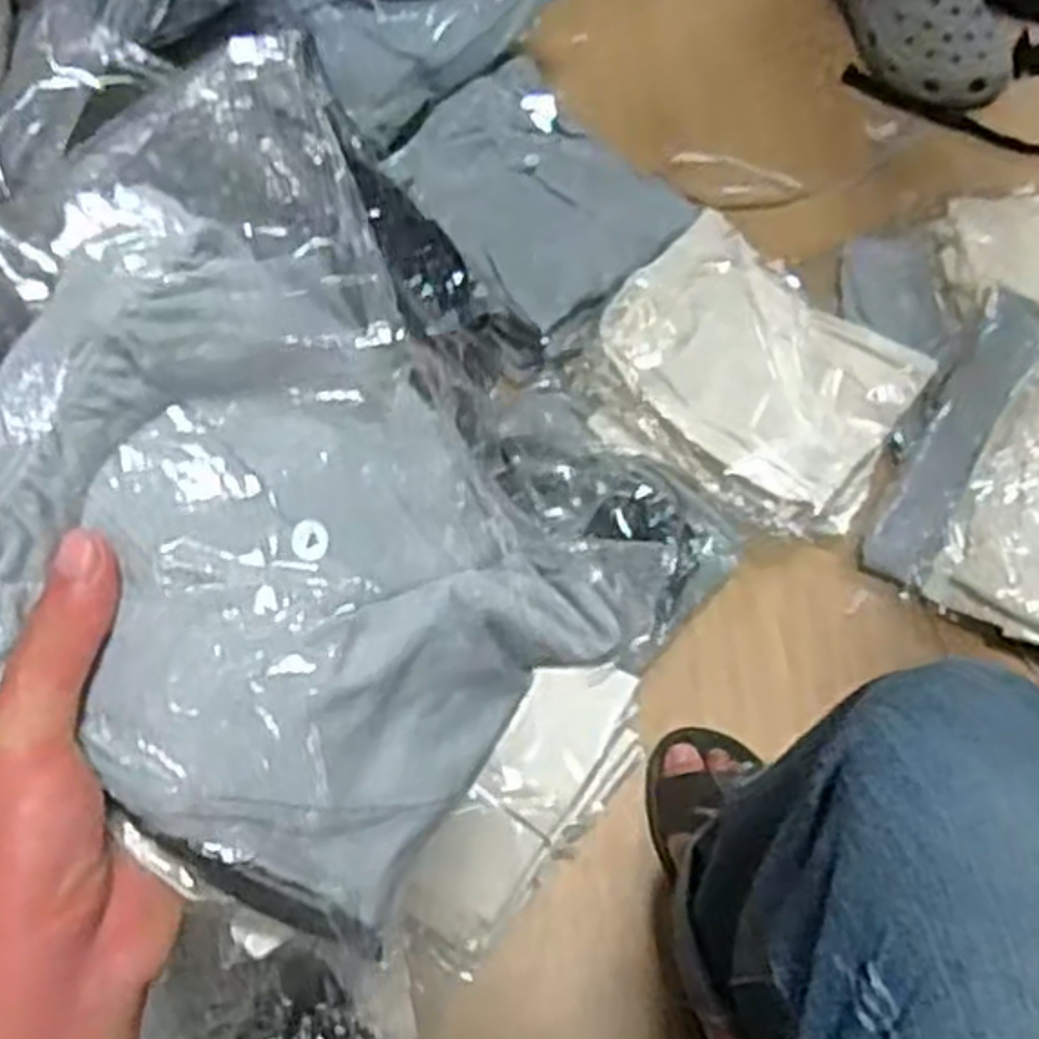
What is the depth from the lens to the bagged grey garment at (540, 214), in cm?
98.4
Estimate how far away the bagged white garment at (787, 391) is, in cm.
96.2
